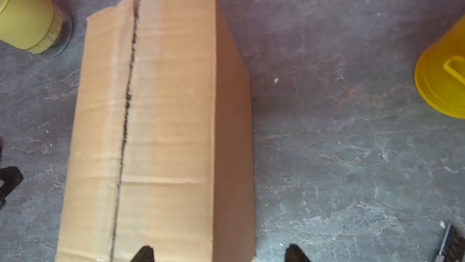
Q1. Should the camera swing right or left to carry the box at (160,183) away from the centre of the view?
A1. Right.

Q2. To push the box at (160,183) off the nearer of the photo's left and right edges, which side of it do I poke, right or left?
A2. Right.

